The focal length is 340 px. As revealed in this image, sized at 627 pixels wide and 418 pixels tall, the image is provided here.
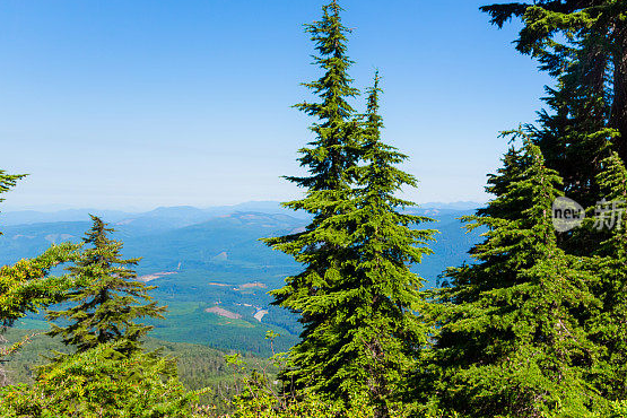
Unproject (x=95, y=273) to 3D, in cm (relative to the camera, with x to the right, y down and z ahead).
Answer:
(-330, 102, 573)

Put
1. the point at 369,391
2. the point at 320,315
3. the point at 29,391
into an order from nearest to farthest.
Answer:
the point at 29,391
the point at 369,391
the point at 320,315

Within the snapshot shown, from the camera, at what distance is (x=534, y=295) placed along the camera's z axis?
6.02 meters

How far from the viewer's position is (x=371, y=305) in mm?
10485

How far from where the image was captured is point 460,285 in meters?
8.99

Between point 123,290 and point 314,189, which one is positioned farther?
point 123,290

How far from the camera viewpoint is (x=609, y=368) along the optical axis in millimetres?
6261

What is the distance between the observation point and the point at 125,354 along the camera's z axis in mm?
16855

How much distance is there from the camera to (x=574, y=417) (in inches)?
212

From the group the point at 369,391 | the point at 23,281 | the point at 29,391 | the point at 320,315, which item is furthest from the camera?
the point at 320,315

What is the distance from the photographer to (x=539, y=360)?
19.8 ft

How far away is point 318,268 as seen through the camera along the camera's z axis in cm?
1306

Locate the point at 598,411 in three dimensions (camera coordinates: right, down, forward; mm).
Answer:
(5234, 3715, 5662)

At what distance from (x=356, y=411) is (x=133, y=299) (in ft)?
45.5

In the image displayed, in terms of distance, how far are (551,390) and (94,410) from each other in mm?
8169

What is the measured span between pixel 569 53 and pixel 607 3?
7.95 feet

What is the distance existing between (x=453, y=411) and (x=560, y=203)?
5.89 metres

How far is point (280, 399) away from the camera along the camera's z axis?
8.39 metres

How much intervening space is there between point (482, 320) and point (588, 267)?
3.33 meters

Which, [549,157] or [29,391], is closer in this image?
[29,391]

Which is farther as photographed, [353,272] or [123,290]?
[123,290]

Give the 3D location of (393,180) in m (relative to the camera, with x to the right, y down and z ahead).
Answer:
(2.68, -0.92, 10.86)

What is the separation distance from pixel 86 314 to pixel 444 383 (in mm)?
16662
